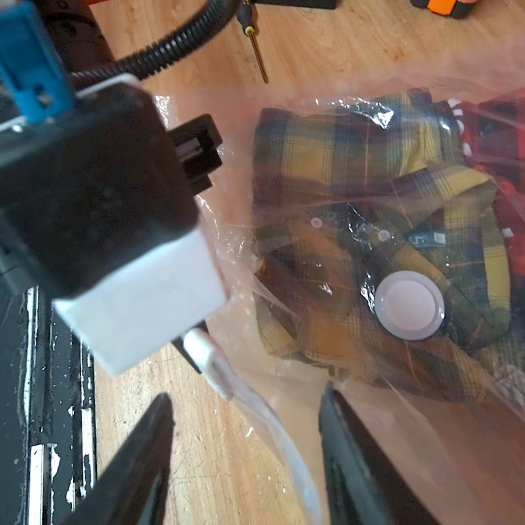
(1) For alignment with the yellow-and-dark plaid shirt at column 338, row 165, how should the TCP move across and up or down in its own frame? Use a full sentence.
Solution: Aligning the claw with the yellow-and-dark plaid shirt at column 338, row 165 in the gripper frame takes 11.0 centimetres to the right and 3.2 centimetres down.
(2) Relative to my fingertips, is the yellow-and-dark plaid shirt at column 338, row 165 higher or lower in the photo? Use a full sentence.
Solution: The yellow-and-dark plaid shirt at column 338, row 165 is higher in the photo.
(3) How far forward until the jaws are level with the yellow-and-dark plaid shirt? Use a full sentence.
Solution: The forward distance from the fingertips along the gripper's axis to the yellow-and-dark plaid shirt is 33.2 centimetres.
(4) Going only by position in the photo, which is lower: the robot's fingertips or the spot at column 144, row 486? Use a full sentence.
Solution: In the photo, the spot at column 144, row 486 appears lower than the robot's fingertips.
